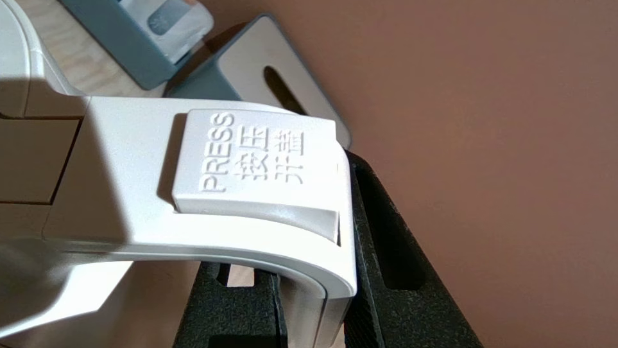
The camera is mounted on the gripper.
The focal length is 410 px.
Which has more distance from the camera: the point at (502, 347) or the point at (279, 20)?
the point at (502, 347)

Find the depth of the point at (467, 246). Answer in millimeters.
575mm

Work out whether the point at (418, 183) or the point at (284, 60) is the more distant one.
the point at (418, 183)

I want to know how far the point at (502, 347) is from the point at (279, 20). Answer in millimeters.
632mm

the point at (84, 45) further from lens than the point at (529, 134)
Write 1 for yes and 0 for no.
0

